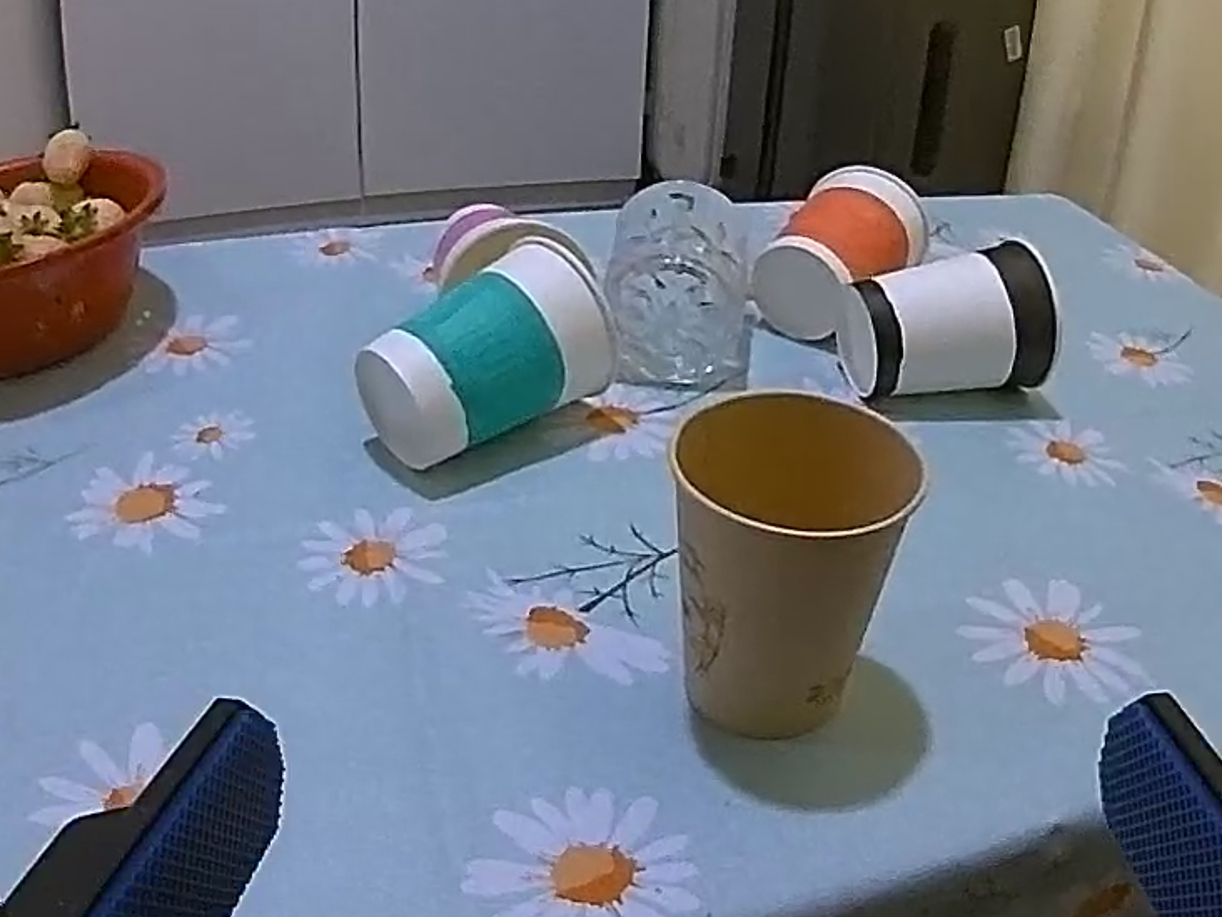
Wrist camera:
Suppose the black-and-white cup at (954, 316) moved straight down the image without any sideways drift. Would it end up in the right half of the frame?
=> Yes
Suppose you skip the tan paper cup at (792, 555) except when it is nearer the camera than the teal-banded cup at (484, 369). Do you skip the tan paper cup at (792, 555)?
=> No
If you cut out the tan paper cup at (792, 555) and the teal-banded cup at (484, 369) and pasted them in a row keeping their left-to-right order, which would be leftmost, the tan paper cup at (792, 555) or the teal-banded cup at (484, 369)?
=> The teal-banded cup
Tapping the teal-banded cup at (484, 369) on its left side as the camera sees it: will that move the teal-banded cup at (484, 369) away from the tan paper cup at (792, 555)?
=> No
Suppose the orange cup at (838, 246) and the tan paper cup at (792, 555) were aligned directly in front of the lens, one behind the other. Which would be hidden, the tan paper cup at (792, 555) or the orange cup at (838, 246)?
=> The orange cup
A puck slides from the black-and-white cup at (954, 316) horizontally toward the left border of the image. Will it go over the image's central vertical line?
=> Yes
